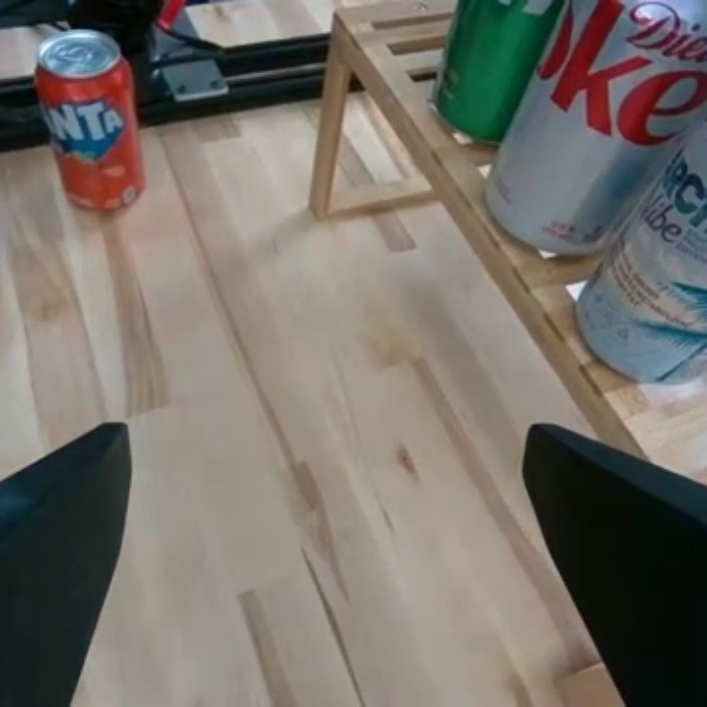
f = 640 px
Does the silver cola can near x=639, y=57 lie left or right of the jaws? Right.
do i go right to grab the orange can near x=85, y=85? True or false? False.
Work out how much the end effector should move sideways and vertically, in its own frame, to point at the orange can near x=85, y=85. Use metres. 0.141 m to the left and 0.070 m up.
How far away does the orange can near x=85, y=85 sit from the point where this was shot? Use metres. 0.414 m.
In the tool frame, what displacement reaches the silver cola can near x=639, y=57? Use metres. 0.105 m to the right, 0.072 m up and 0.130 m forward.
